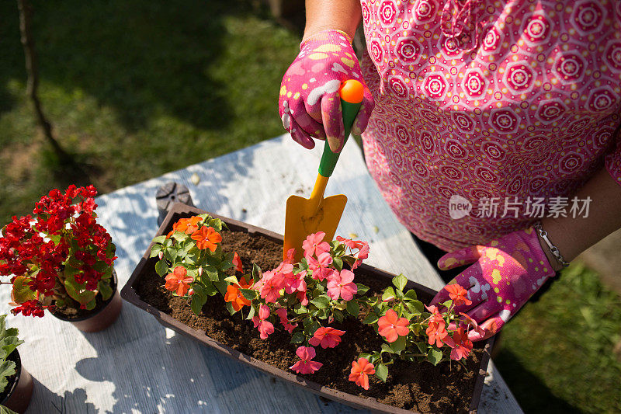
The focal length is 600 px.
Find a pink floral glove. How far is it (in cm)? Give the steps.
Pixel: (497, 279)
Edges: (456, 310), (539, 245)
Apparent size = √((539 - 456)² + (310 - 245)²) = 105 px
True size ≈ 13.0 cm
Depth = focal length · true size / apparent size = 600 · 13.0 / 105 = 74.3 cm
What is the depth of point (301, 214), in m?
0.771
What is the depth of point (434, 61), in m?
0.654
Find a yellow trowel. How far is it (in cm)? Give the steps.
Pixel: (317, 203)
Edges: (296, 261), (359, 82)
Apparent size = √((359 - 296)² + (261 - 82)²) = 190 px
True size ≈ 24.4 cm
Depth = focal length · true size / apparent size = 600 · 24.4 / 190 = 77.1 cm
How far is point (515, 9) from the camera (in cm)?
59.9
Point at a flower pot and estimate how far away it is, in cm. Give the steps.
Pixel: (98, 312)
Edges: (75, 326), (120, 297)
Apparent size = √((120 - 75)² + (326 - 297)²) = 54 px
True size ≈ 7.4 cm
Depth = focal length · true size / apparent size = 600 · 7.4 / 54 = 82.2 cm
